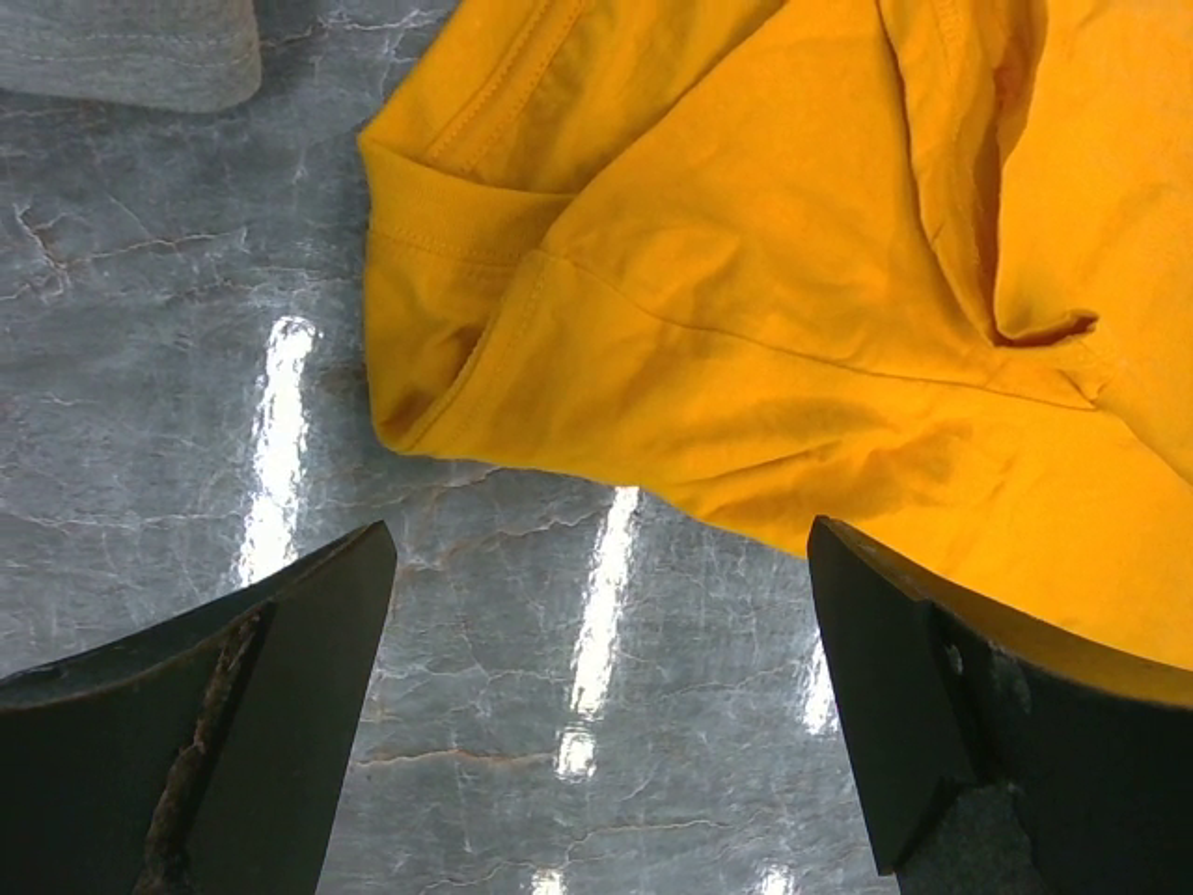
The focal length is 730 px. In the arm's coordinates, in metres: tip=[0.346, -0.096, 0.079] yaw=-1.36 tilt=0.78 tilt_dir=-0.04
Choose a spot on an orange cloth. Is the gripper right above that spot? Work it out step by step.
Orange cloth: at (765, 261)
Going straight down, the gripper lands at: (545, 485)
Error right in the picture ~ 0.062 m
Error up in the picture ~ 0.064 m
Picture right, in the arm's axes = (cos(yaw), sin(yaw)) = (cos(-1.36), sin(-1.36)) = (0.209, -0.978)
Picture up, in the arm's axes = (-sin(yaw), cos(yaw)) = (0.978, 0.209)
Move = error right * picture right + error up * picture up = 0.062 * (0.209, -0.978) + 0.064 * (0.978, 0.209) = (0.076, -0.047) m
Goal = tip + move = (0.346, -0.096) + (0.076, -0.047) = (0.422, -0.143) m
Length of the move = sqrt(0.076**2 + (-0.047)**2) = 0.089 m
Lined up (within 0.02 m)? 0.089 >= 0.02, so no
